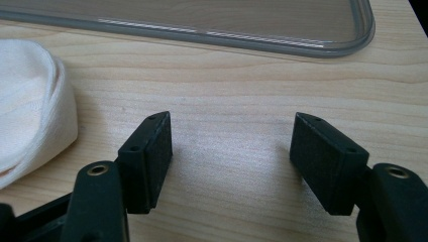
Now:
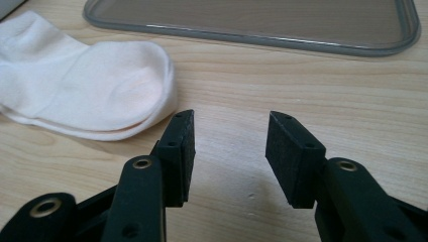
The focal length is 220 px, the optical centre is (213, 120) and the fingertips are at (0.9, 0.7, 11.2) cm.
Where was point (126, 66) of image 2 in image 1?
[7, 75]
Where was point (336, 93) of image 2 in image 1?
[286, 105]
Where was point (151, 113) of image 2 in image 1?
[27, 153]
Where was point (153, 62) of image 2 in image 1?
[43, 71]
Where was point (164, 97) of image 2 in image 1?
[44, 125]
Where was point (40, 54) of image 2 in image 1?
out of view
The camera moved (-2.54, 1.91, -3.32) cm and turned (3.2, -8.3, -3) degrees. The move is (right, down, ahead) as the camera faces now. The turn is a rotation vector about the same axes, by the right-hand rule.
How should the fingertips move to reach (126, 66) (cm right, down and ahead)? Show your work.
In image 1: (7, 75)
Lens distortion: small
Corrected for the turn = (7, 75) rotated by (-3.2, 8.3, 3) degrees = (64, 83)
Parallax in x = 64 − 126 = -62 px
Pixels from centre = 64 − 213 = -149 px
Depth = (focal length × move right − pixels from centre × move ahead) ÷ parallax = (220 × (-2.54) − (-149) × (-3.32)) ÷ (-62) = (-558.8 − 494.68) ÷ (-62) = -1053.48 ÷ (-62) = 17.0 cm
Right of the camera = (x − centre x) × depth ÷ focal length = (126 − 213) × 17.0 ÷ 220 = -6.7 cm
Down from the camera = (y − centre y) × depth ÷ focal length = (66 − 120) × 17.0 ÷ 220 = -4.2 cm
From the fingertips = (right, down, depth) − fingertips = (-6.7, -4.2, 17.0) − (0.9, 0.7, 11.2) = (-7.6, -4.9, 5.8) cm
Between the fingers? no
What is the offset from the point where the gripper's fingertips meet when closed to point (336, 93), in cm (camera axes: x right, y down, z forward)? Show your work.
In image 1: (286, 105)
Lens distortion: small
Corrected for the turn = (286, 105) rotated by (-3.2, 8.3, 3) degrees = (324, 122)
Parallax in y = 122 − 93 = 29 px
Pixels from centre = 122 − 120 = 2 px
Depth = (focal length × move down − pixels from centre × move ahead) ÷ parallax = (220 × 1.91 − 2 × (-3.32)) ÷ 29 = (420.2 − (-6.64)) ÷ 29 = 426.84 ÷ 29 = 14.7 cm
Right of the camera = (x − centre x) × depth ÷ focal length = (336 − 213) × 14.7 ÷ 220 = 8.2 cm
Down from the camera = (y − centre y) × depth ÷ focal length = (93 − 120) × 14.7 ÷ 220 = -1.8 cm
From the fingertips = (right, down, depth) − fingertips = (8.2, -1.8, 14.7) − (0.9, 0.7, 11.2) = (7.3, -2.5, 3.5) cm
Between the fingers? no
